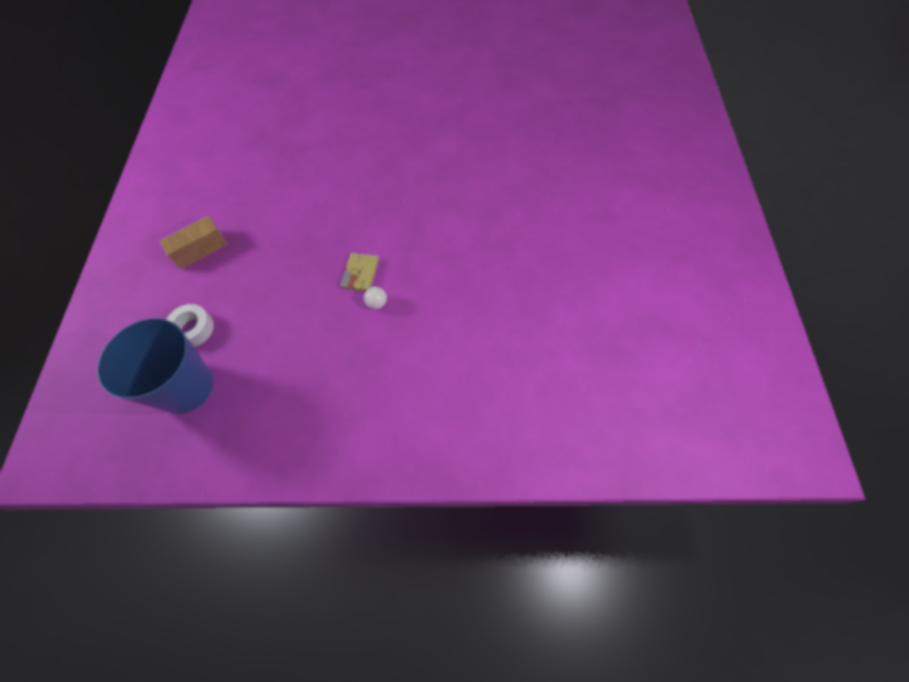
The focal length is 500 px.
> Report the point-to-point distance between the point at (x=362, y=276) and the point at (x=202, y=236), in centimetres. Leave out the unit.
22.5
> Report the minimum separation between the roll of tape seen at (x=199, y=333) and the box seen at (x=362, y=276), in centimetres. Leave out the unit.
17.0
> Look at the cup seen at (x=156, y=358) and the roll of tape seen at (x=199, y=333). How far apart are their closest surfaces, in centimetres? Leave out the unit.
1.8
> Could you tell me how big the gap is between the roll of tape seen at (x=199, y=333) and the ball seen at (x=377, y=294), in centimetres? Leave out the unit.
20.0
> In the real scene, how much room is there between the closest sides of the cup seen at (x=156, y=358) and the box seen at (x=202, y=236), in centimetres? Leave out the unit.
14.1
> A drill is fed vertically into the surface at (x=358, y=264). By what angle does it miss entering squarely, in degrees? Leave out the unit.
0
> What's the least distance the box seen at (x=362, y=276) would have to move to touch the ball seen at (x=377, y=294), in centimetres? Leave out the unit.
0.8
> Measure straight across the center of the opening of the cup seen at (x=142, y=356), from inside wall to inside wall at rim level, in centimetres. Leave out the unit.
9.2
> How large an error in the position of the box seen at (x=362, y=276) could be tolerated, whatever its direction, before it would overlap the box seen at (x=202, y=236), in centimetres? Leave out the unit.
18.2
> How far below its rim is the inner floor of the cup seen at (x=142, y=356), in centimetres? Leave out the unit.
8.4
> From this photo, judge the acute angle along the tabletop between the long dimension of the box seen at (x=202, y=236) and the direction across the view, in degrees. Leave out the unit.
35
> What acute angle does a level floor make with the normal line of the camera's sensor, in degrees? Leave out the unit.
63
